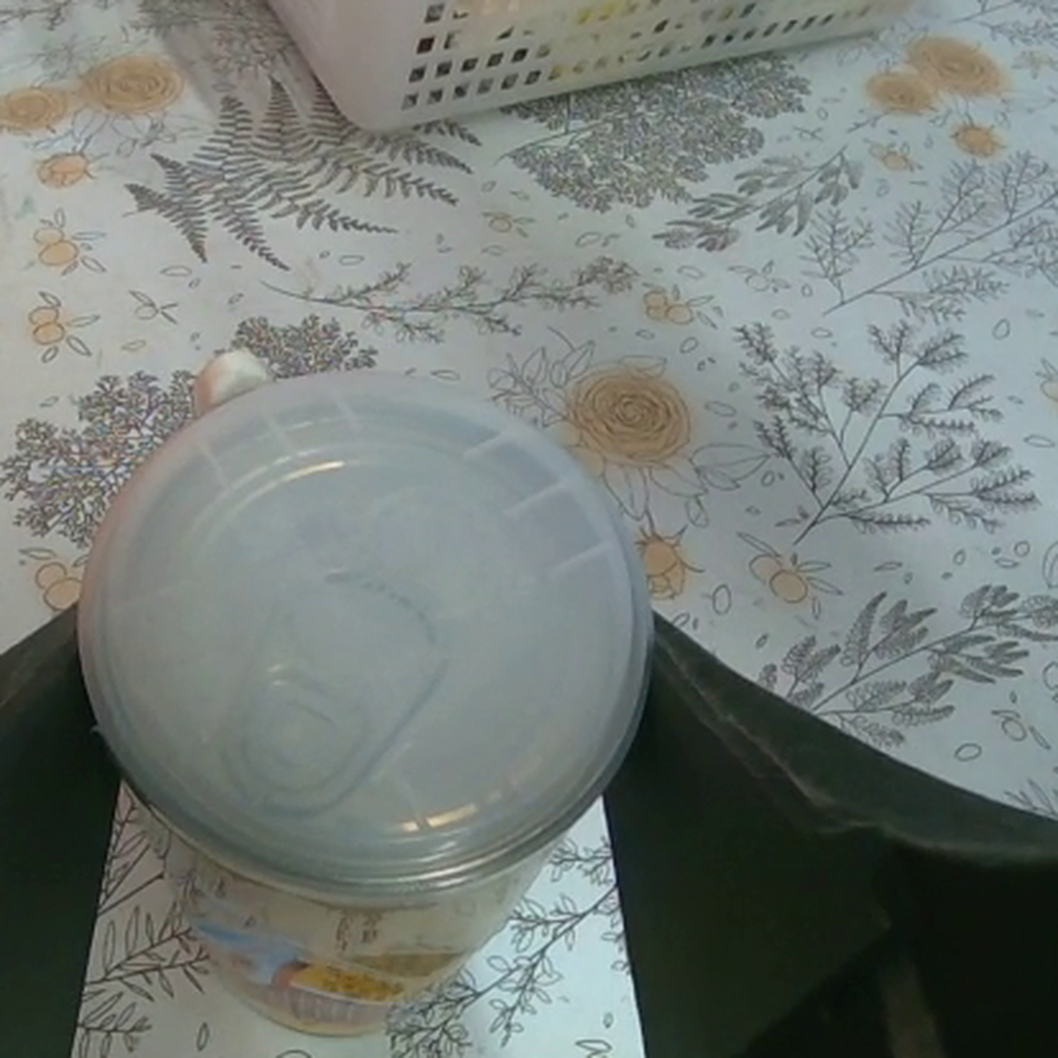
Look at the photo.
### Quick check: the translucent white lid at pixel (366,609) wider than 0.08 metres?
no

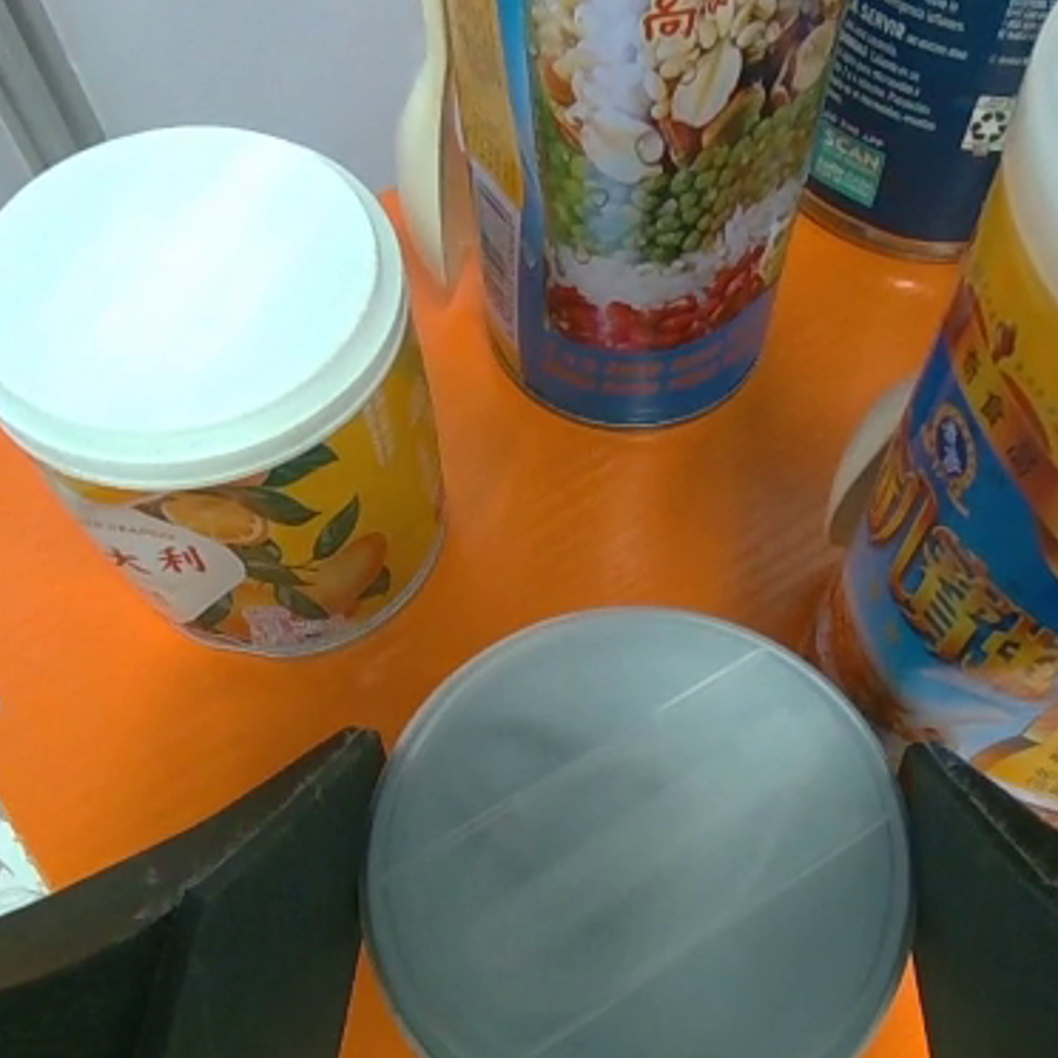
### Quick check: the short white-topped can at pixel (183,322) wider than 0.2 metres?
no

